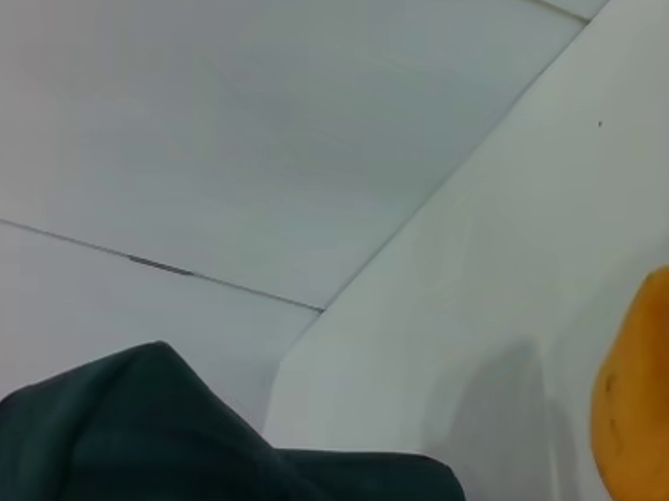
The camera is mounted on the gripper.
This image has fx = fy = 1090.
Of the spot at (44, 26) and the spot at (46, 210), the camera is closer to the spot at (44, 26).
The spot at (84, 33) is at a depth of 55.5 centimetres.
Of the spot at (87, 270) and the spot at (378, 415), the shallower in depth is the spot at (378, 415).
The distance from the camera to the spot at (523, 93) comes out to 57.2 centimetres.
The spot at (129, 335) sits 85.1 centimetres from the camera.
